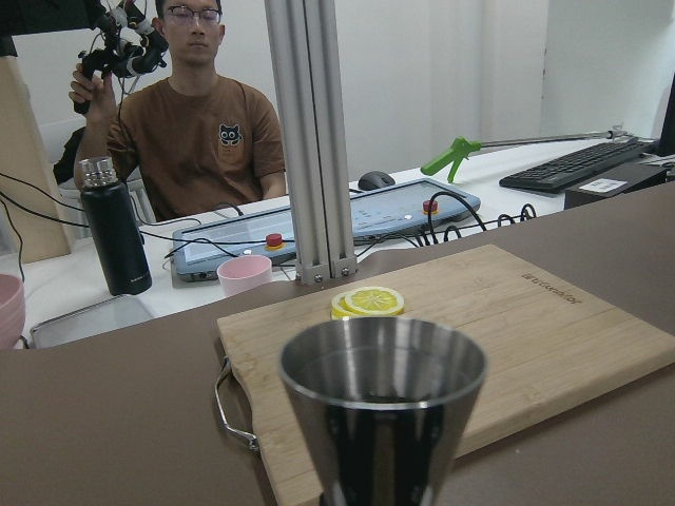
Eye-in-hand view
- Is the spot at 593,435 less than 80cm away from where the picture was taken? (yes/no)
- yes
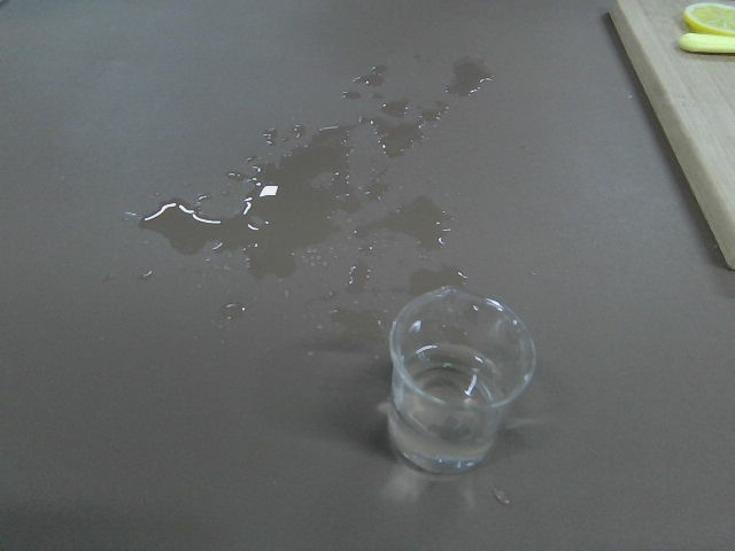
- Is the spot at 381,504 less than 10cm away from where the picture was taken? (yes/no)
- no
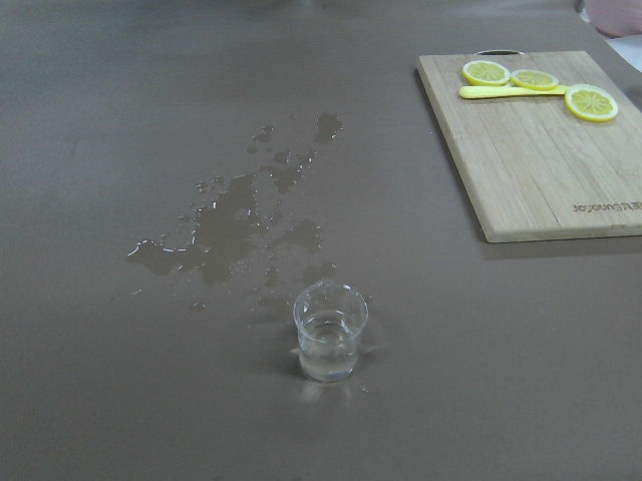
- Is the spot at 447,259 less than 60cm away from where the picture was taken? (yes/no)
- yes
